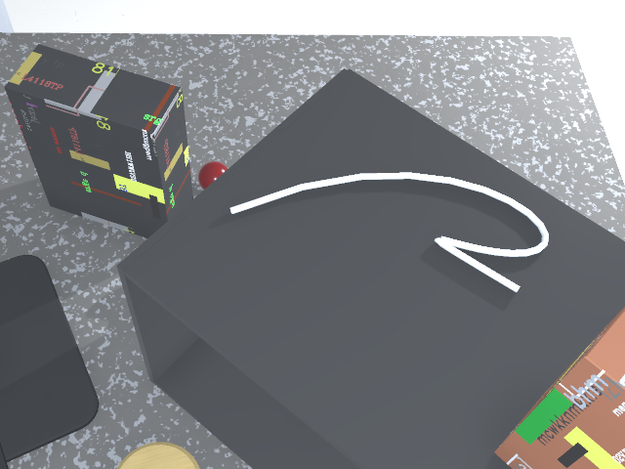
Quick one: pixel [176, 96] or pixel [513, 7], which is farther out from the camera?
Answer:
pixel [513, 7]
Say how far pixel [619, 10] is from the box at [104, 140]. In centimetres, please. Digits only.
Answer:
192.9
What's the distance to the box at [104, 140] from the camera position in centimetres? Digits only.
Answer:
74.1
Which of the two, pixel [619, 10] or pixel [162, 319], is further from the camera?
Answer:
pixel [619, 10]
Would pixel [515, 135] be more than 50 cm from the camera in this shot?
Answer:
Yes.
Which is nearer in depth, pixel [285, 392] or pixel [55, 339]?
Answer:
pixel [285, 392]
I need the actual distance from pixel [162, 319] to pixel [285, 392], not the on-screen one. In centimetres, please. Digits only.
Answer:
20.3
How far is pixel [513, 7] from pixel [176, 96] in centimetres? Digits only.
Answer:
169.9
